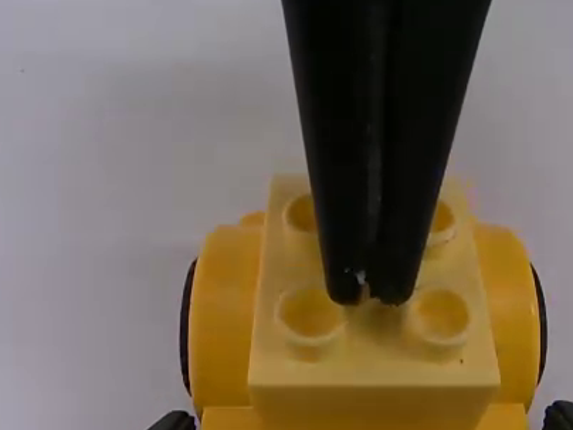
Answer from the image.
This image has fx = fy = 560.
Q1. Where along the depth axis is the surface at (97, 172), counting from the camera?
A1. 6.0 inches

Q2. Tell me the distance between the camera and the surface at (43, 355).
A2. 4.7 inches

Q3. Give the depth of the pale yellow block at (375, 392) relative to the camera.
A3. 2.7 inches

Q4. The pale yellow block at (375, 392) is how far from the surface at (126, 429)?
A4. 2.3 inches

